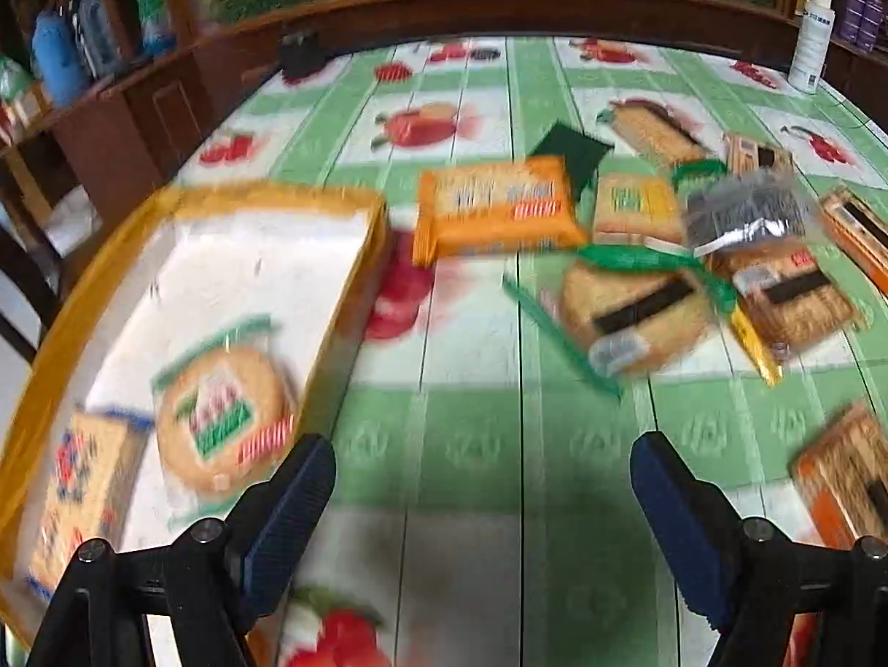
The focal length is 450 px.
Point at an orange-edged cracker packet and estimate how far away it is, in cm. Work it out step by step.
Position in the image: (513, 205)
Edge pixels: (418, 218), (571, 200)
Span in the image = √((571 - 418)² + (218 - 200)²) = 154 px
Physical span ≈ 8.7 cm
Distance from the camera = focal length · physical span / span in the image = 450 · 8.7 / 154 = 25.4 cm
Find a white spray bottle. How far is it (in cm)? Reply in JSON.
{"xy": [814, 44], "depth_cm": 38.0}
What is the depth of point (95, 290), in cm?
20.4
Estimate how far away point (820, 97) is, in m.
0.428
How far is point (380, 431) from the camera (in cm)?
18.9
